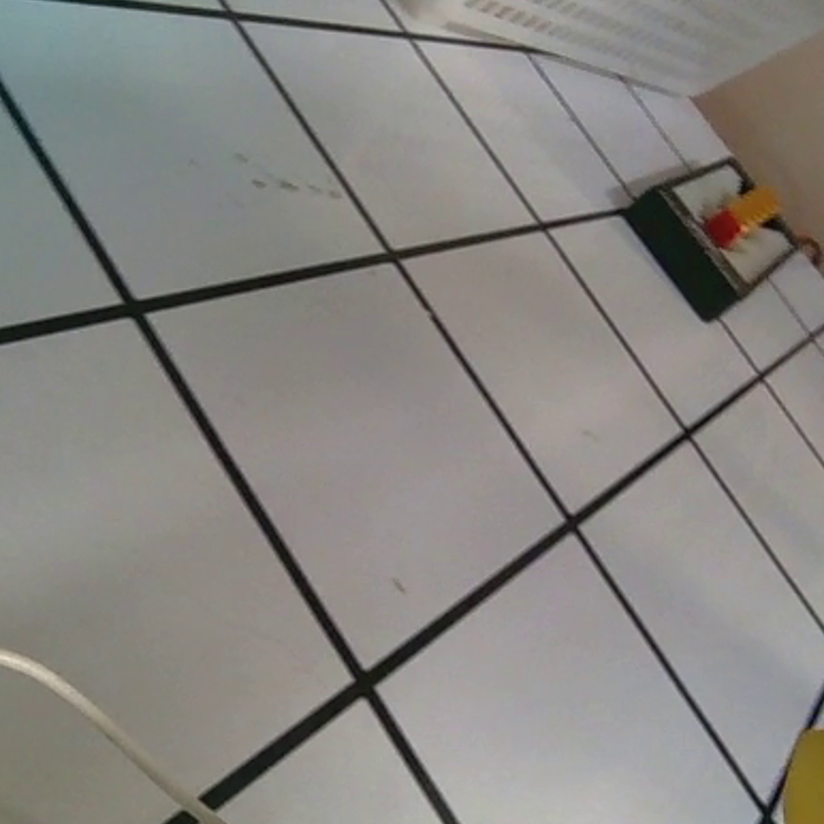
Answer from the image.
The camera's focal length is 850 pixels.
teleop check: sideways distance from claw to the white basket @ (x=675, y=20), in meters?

0.156 to the right

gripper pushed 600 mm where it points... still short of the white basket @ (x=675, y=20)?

No.

